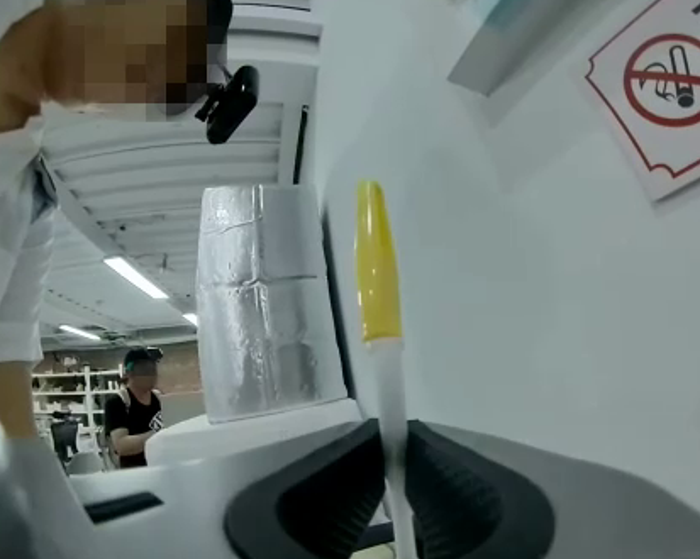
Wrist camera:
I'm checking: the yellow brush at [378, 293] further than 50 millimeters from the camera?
Yes
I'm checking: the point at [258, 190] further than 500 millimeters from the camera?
Yes
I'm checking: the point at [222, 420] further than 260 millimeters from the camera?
Yes
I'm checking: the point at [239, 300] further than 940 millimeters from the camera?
No
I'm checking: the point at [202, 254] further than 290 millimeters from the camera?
Yes
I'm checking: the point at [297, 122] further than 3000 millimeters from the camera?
No
